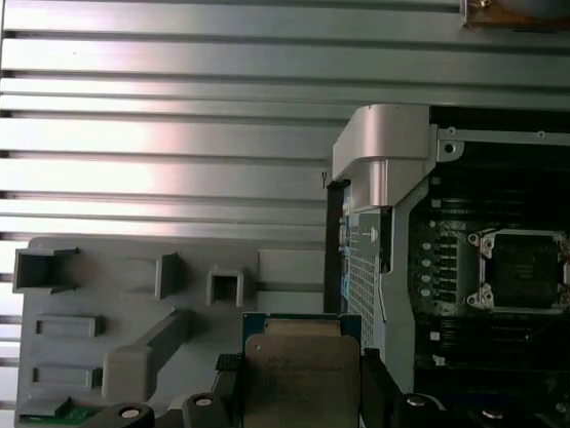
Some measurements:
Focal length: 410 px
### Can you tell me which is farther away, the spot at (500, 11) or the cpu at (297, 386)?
the spot at (500, 11)

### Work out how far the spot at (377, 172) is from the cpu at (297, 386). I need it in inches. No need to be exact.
5 in

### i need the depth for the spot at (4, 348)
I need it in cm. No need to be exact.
38 cm

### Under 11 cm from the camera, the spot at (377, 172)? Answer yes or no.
no

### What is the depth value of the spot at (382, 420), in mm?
118 mm

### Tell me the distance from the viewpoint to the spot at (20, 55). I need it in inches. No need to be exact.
15 in

